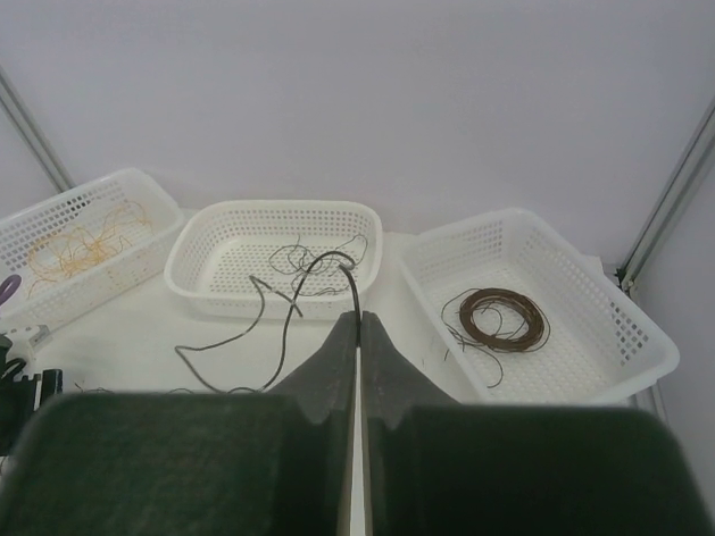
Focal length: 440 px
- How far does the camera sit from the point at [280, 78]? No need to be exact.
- 706 mm.
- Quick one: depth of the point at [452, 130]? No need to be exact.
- 703 mm.
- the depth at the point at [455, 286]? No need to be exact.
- 777 mm.
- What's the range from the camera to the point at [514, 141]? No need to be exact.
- 692 mm.
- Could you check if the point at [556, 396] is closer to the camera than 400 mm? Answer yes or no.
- No.
